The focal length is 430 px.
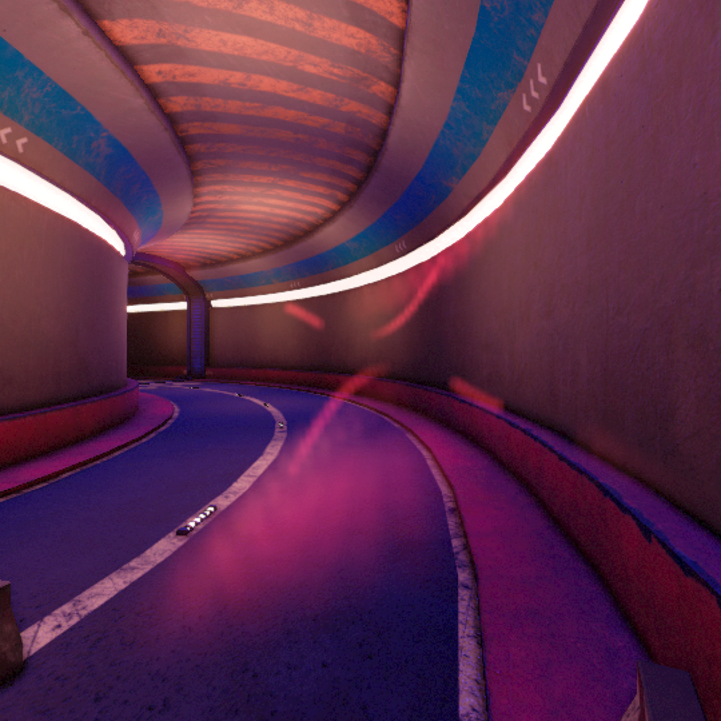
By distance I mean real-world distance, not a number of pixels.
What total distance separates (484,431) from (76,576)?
10.4m

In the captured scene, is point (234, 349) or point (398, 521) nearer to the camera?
point (398, 521)

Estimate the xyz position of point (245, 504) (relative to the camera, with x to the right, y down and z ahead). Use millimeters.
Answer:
(-2386, 2978, 9107)

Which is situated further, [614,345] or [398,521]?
[398,521]

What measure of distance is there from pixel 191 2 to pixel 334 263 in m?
21.2

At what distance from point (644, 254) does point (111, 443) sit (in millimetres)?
15435

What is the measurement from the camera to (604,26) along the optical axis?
680cm

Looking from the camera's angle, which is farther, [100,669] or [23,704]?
[100,669]

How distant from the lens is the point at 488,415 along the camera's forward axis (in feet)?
41.6

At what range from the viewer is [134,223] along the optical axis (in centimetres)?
2043

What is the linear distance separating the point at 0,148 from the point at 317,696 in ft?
48.3

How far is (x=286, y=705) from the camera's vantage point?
3.98 m

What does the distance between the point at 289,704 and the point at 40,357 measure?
45.3ft

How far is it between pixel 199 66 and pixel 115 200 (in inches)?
273

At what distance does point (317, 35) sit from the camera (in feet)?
38.7

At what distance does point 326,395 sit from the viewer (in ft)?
98.6

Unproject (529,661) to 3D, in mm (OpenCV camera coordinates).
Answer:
(1679, 2969, 4235)

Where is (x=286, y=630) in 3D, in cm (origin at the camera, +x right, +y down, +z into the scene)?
(-84, 309, 502)

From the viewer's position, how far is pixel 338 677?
14.1 ft

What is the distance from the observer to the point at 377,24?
11.1 m

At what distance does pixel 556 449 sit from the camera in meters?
7.68

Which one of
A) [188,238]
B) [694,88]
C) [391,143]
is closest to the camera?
[694,88]

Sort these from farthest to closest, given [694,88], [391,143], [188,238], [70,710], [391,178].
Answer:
[188,238]
[391,178]
[391,143]
[694,88]
[70,710]
